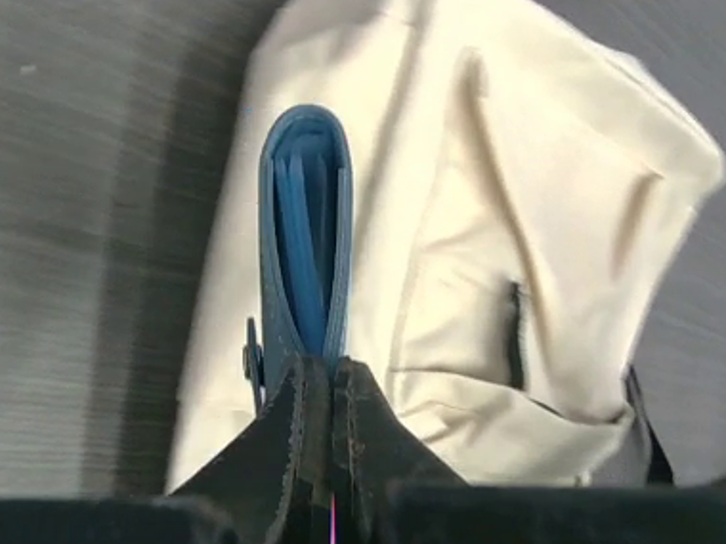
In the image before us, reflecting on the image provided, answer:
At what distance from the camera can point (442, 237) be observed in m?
0.32

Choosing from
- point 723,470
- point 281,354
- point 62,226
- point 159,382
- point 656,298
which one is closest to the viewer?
point 281,354

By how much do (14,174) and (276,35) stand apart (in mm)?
115

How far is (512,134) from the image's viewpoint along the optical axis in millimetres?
344

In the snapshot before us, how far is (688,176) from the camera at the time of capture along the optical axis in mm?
480

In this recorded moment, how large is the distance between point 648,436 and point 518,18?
46.1 cm

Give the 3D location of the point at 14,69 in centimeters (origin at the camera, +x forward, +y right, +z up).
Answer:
(27.3, -12.9, 7.5)

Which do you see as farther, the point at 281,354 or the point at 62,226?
the point at 62,226

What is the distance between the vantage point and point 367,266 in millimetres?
303

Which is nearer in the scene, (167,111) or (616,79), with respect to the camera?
(167,111)

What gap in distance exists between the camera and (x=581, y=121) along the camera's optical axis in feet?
1.28

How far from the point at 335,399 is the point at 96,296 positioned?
218mm

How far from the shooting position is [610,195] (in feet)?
1.40

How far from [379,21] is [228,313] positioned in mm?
126

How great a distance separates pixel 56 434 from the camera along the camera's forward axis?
11.56 inches

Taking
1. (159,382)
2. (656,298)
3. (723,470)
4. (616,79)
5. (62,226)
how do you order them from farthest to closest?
(723,470)
(656,298)
(616,79)
(159,382)
(62,226)

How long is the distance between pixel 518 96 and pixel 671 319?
0.41 metres

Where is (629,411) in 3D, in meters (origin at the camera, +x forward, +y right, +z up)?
(0.470, 0.166, -0.087)

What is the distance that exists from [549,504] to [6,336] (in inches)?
11.12

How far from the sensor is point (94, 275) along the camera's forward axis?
0.30 m

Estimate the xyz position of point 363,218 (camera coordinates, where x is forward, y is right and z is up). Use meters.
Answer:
(0.301, 0.000, 0.021)

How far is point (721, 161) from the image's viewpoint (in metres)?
0.48
